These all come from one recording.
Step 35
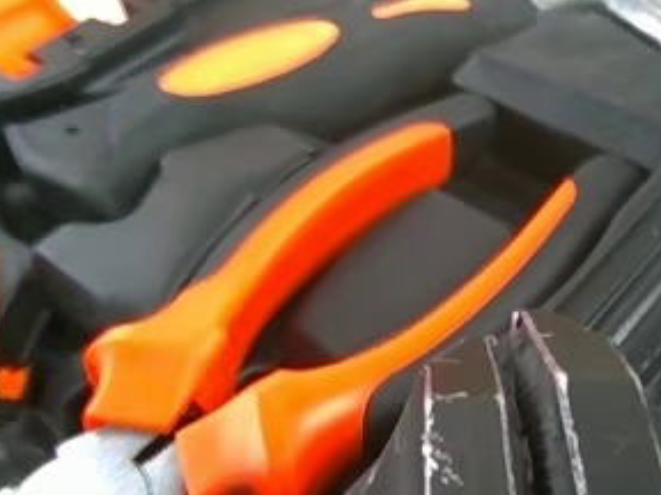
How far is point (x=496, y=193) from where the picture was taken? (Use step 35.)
16.8 centimeters
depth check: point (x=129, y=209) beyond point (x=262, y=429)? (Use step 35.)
yes
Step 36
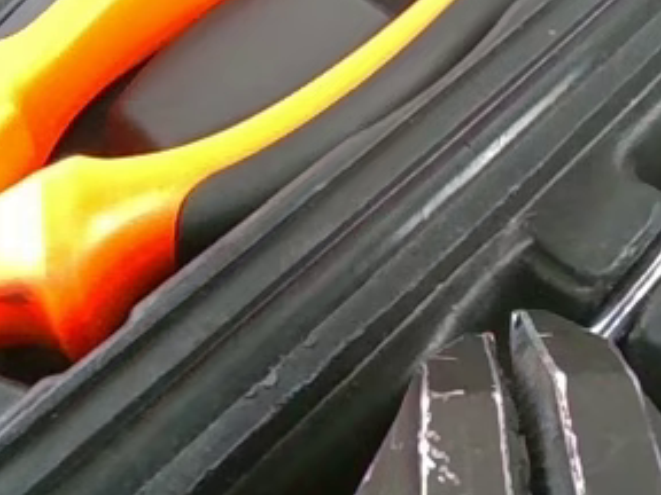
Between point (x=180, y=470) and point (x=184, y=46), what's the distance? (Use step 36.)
6.9 centimeters
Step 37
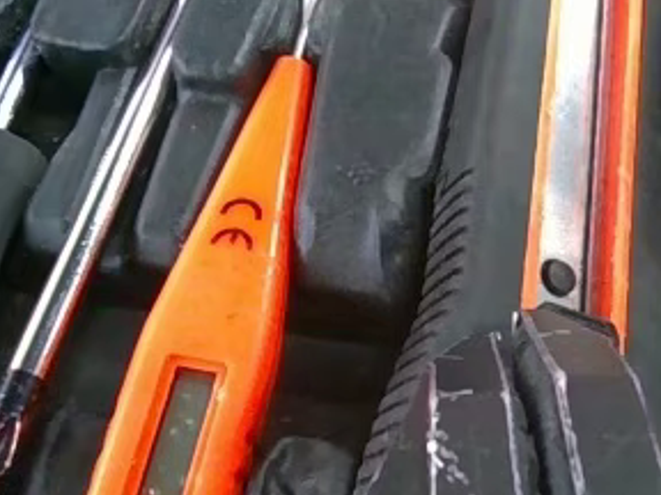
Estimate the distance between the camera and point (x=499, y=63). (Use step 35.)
18.6 centimeters
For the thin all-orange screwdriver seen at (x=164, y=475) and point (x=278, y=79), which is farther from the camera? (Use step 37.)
point (x=278, y=79)
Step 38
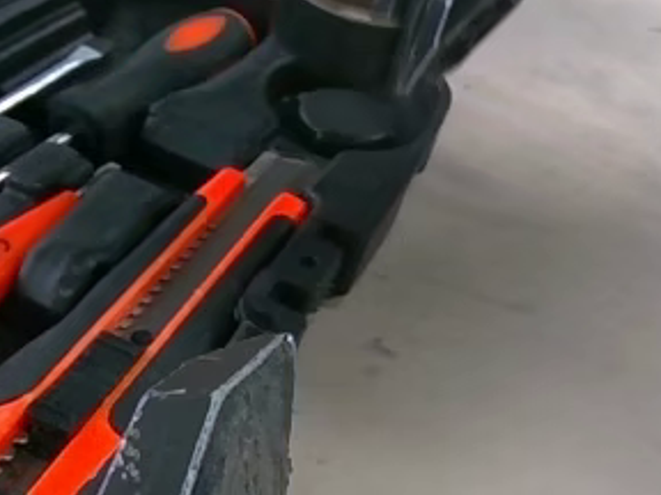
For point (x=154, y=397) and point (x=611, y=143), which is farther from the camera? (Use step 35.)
point (x=611, y=143)
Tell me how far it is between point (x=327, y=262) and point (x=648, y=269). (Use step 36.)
4.2 centimeters
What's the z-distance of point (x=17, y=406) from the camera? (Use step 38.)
19.7 centimeters
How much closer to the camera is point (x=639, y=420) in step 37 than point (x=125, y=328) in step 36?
3.4 centimeters
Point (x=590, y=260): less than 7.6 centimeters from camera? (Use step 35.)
no
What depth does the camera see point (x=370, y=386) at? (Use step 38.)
23.5 centimeters
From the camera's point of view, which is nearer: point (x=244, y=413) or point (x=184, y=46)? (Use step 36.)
point (x=244, y=413)
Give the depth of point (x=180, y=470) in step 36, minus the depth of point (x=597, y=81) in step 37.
-3.8 centimeters
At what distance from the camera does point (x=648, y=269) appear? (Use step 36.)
11.4 centimeters
